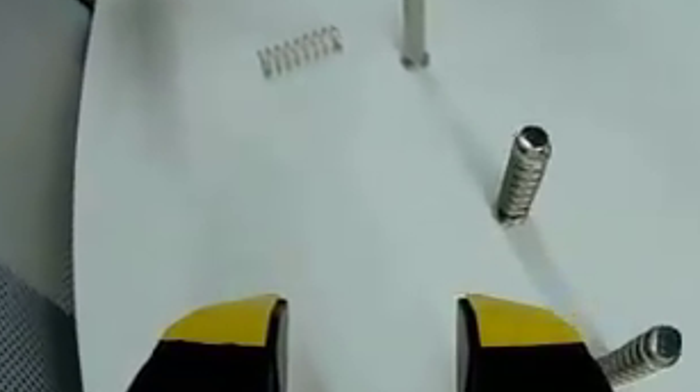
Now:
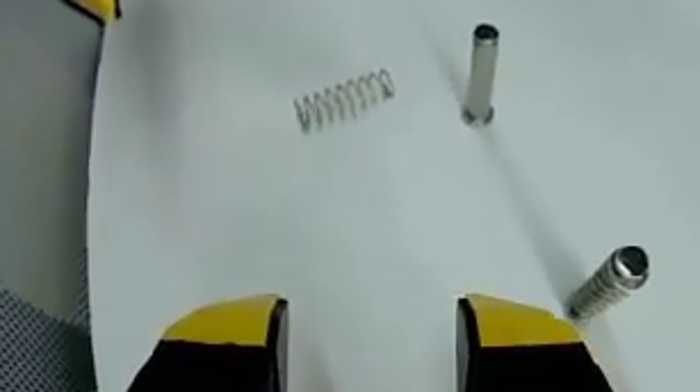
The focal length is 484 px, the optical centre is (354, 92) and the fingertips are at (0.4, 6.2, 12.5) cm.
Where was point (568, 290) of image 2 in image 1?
[498, 198]
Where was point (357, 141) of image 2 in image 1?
[312, 88]
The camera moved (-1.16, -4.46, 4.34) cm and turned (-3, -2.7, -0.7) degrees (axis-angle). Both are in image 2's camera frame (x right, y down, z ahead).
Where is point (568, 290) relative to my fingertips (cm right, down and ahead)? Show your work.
Match in image 1: (498, 198)
Lens distortion: too large to triangulate
Estimated depth ≈ 17.7 cm
Right of the camera ≈ 9.0 cm
Down from the camera ≈ 8.3 cm
From the fingertips = (right, down, depth) - fingertips = (9.0, 8.3, 17.7) - (0.4, 6.2, 12.5) = (8.6, 2.1, 5.2) cm
Between the fingers? no
